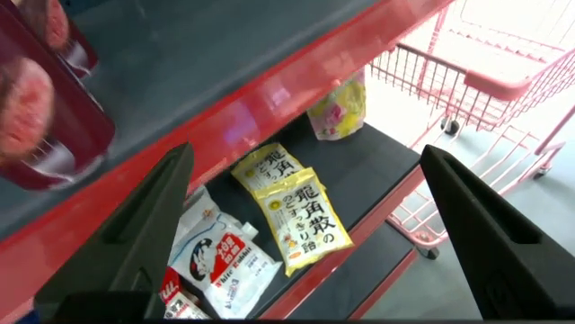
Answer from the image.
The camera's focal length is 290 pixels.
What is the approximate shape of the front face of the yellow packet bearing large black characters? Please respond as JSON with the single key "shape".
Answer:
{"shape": "rectangular"}
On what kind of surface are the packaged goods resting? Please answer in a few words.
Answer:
Dark shelves with red edges.
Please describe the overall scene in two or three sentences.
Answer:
The photo shows dark shelves with red edges, holding several packaged goods, including yellow and white packets and dark red containers with a fruit-like picture. A pink wire shopping cart stands on the pale floor beyond the shelves. Two black gripper fingers extend into view from the sides.
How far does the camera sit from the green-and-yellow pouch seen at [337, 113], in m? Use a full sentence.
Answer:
The photo places the green-and-yellow pouch seen at [337, 113] at a depth of 0.66 m.
